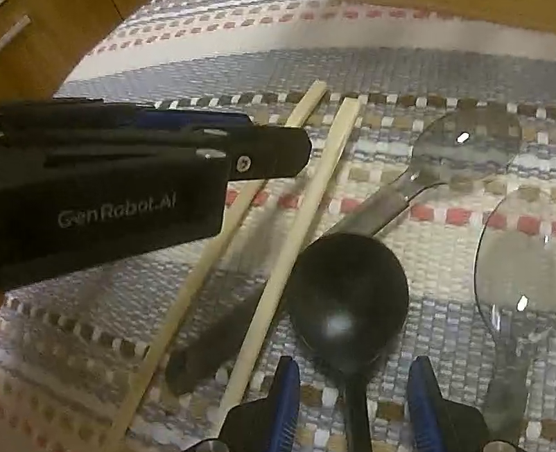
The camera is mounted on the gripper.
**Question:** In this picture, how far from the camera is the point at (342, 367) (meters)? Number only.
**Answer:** 0.118

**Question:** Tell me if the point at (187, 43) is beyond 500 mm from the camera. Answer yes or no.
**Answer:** no

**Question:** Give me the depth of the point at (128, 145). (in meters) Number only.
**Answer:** 0.084

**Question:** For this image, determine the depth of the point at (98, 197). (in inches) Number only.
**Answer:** 2.9

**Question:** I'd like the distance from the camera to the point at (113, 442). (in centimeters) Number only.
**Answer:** 14.5

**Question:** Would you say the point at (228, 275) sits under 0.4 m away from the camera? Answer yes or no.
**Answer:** yes

